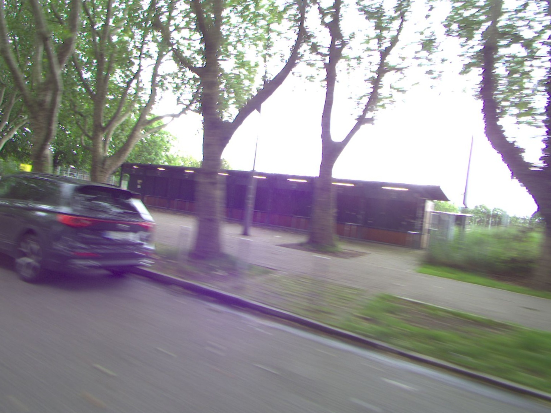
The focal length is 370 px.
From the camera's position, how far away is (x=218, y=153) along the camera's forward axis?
807 centimetres

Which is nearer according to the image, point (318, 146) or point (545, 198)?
point (545, 198)

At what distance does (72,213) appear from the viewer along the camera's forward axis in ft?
17.2

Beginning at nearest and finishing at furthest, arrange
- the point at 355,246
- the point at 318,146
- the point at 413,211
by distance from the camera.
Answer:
the point at 318,146
the point at 355,246
the point at 413,211

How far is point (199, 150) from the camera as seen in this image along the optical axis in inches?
321

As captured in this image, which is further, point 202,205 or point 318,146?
point 318,146

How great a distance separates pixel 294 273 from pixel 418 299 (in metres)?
2.73

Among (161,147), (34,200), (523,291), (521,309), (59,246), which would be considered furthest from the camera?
(161,147)

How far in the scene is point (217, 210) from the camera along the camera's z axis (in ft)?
26.7

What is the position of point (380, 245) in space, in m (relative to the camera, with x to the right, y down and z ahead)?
(5.60, 2.00, 19.79)

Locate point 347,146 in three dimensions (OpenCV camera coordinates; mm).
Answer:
(2768, -2237, 14348)

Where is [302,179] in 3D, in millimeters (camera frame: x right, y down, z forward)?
(1672, -1584, 22527)

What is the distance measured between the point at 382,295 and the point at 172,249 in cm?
570

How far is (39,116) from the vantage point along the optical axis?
1158cm

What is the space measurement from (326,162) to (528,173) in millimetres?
6334

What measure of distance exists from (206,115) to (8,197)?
402 centimetres

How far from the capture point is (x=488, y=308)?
305 inches

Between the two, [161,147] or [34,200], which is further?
[161,147]

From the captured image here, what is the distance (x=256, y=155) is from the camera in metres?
16.1

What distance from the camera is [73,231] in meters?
5.19

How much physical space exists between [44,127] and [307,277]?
9.77 metres

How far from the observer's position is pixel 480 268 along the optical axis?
12.7m

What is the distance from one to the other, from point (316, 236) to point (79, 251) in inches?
393
